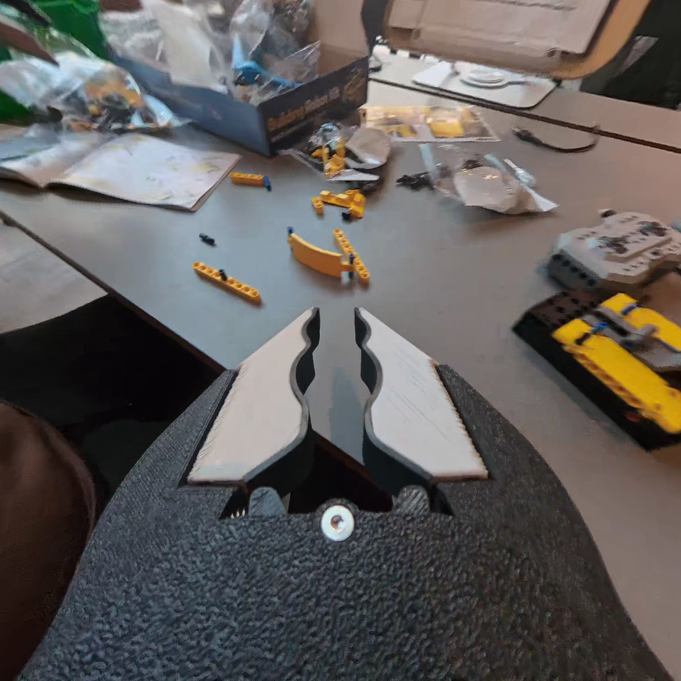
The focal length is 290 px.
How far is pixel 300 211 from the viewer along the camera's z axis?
0.308 m

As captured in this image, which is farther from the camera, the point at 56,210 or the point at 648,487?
the point at 56,210

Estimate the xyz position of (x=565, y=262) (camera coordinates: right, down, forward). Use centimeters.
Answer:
(18.7, -6.5, 23.8)

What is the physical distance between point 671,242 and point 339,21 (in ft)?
1.734

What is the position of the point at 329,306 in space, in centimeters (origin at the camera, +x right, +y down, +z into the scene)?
(-0.9, -2.8, 23.5)

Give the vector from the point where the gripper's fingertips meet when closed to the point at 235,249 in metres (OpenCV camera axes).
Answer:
(-0.099, -0.072, 0.119)

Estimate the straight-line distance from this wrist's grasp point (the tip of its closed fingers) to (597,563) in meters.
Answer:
0.124

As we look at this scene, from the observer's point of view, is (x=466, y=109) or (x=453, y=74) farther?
(x=453, y=74)

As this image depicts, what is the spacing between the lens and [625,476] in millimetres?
166

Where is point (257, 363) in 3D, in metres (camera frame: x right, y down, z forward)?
(-0.028, 0.008, 0.097)

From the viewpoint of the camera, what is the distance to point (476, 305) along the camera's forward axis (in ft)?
0.780

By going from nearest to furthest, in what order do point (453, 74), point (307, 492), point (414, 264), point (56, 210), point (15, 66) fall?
point (307, 492) → point (414, 264) → point (56, 210) → point (15, 66) → point (453, 74)

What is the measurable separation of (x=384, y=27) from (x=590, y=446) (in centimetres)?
63.6

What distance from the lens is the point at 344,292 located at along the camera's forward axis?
0.799ft

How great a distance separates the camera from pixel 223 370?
208mm

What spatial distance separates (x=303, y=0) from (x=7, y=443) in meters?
0.656

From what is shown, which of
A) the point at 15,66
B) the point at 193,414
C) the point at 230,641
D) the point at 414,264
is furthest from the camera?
the point at 15,66

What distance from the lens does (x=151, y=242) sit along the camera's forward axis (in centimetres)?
27.5

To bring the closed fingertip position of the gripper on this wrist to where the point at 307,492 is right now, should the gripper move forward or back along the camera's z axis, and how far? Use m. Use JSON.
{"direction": "forward", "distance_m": 0.084}

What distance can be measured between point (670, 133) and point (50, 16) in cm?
89.6

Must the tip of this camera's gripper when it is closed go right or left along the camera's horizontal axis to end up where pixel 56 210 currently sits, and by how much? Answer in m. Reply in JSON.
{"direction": "left", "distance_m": 0.298}

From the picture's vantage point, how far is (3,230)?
4.500 ft

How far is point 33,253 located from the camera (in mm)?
1278

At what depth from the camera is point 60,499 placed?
0.676 ft

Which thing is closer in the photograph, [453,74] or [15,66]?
[15,66]

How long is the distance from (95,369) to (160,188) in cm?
21.9

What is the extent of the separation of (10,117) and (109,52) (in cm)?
17.6
